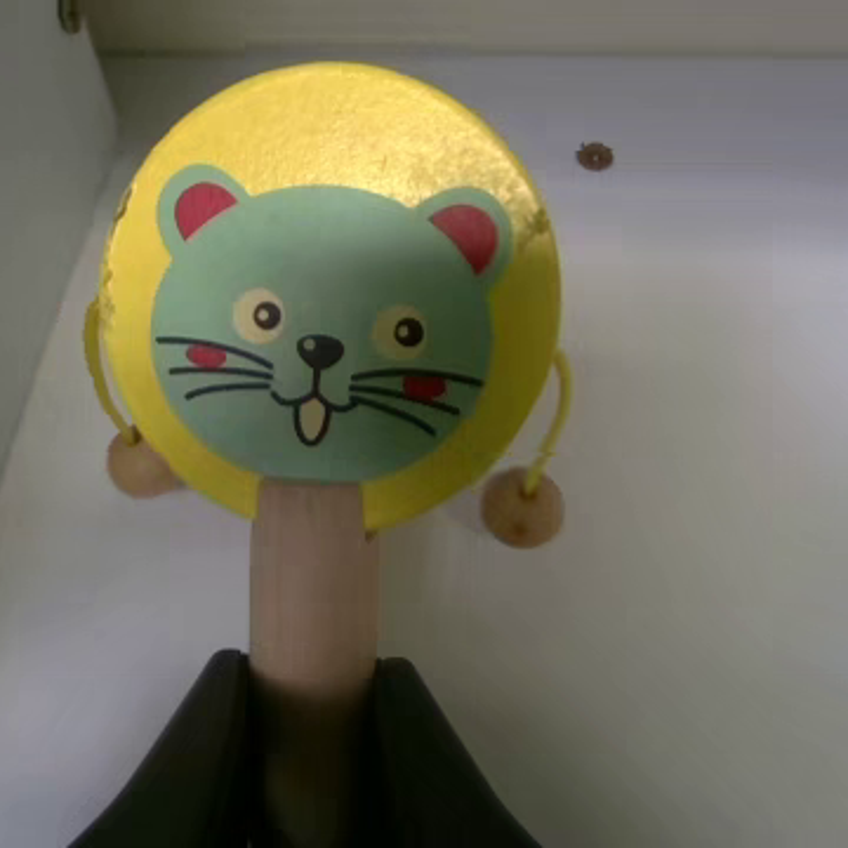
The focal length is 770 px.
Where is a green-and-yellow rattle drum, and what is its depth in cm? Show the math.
Position in the image: (323, 319)
Endpoints: (104, 270), (559, 317)
Span in pixels = √((559 - 104)² + (317 - 270)²) = 457 px
Physical span ≈ 4.7 cm
Depth = focal length · physical span / span in pixels = 770 · 4.7 / 457 = 7.9 cm
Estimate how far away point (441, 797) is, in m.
0.07
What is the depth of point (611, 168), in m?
0.18
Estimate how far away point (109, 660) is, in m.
0.13
